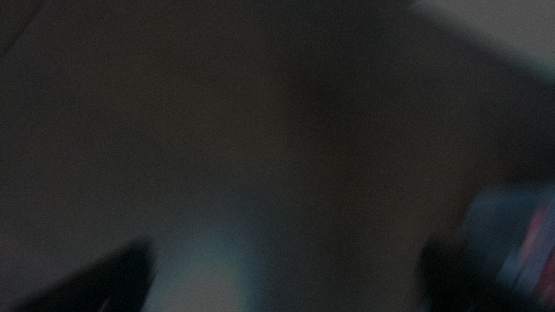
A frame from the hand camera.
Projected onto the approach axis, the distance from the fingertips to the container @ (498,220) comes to 22.7cm.
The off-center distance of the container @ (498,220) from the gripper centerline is 29.3cm right.
